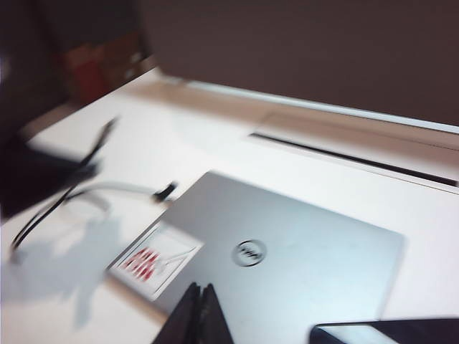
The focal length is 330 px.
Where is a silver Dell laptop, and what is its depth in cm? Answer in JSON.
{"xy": [290, 265], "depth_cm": 39.8}
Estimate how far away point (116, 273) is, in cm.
42.8
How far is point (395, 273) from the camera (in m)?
0.37
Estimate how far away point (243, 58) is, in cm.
71.6
